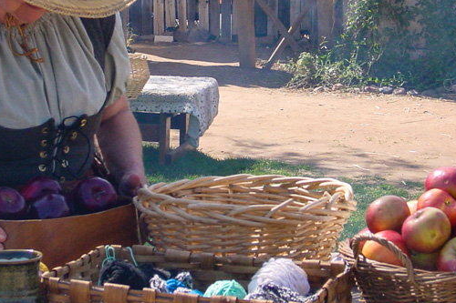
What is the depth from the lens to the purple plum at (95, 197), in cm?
209.4
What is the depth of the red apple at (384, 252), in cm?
165.6
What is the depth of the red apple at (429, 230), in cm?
164.0
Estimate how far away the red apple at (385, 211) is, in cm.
172.9
